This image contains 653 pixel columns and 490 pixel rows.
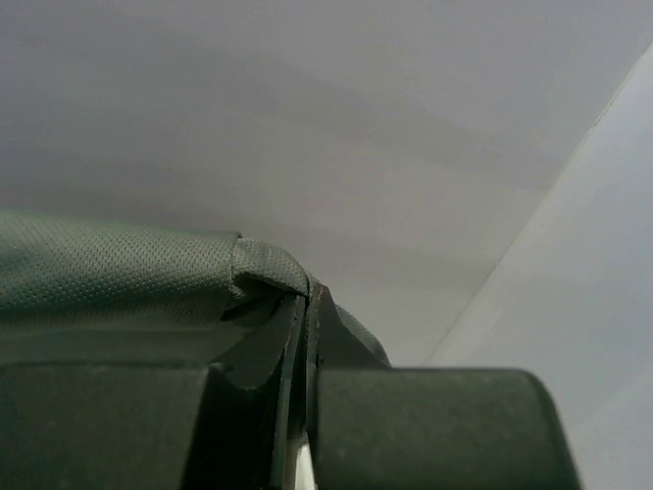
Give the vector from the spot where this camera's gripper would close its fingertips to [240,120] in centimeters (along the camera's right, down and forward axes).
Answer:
(-8.5, -15.4, 27.1)

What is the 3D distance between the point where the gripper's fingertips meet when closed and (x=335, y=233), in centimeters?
38.6

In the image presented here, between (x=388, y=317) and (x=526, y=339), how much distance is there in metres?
0.206

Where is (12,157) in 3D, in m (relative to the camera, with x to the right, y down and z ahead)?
(-0.306, -0.091, 0.385)

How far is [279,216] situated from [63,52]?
0.867 ft

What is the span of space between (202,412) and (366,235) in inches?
20.45

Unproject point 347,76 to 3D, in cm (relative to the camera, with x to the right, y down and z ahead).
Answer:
(2.2, -18.6, 42.2)

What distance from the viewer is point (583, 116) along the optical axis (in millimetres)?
517

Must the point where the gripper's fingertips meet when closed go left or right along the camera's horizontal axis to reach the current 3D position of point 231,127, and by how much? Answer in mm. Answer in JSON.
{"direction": "left", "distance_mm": 95}

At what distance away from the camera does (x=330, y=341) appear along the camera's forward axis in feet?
0.300

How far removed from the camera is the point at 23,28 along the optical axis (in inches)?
13.17

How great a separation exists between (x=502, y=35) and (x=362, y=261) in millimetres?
321

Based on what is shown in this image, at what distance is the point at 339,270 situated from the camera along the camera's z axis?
0.571 meters

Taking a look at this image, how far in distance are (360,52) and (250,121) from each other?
0.445 feet

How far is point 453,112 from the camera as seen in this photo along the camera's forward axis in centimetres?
47.4

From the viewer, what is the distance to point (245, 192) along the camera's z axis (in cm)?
46.8

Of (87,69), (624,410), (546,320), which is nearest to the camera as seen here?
(87,69)

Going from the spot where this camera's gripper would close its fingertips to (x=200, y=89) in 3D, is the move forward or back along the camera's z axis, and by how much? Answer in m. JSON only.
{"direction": "forward", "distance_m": 0.245}

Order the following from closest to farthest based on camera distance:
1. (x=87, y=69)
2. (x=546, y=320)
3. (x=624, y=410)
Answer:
(x=87, y=69) → (x=624, y=410) → (x=546, y=320)

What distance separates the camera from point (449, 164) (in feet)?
1.686

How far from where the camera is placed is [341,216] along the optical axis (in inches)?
20.51

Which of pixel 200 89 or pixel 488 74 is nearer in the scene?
pixel 200 89

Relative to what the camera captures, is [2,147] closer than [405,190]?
Yes

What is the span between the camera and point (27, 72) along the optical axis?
13.84 inches

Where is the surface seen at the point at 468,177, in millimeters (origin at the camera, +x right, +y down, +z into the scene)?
(190, -99, 532)

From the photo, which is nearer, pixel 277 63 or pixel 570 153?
pixel 277 63

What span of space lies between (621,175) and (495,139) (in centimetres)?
15.2
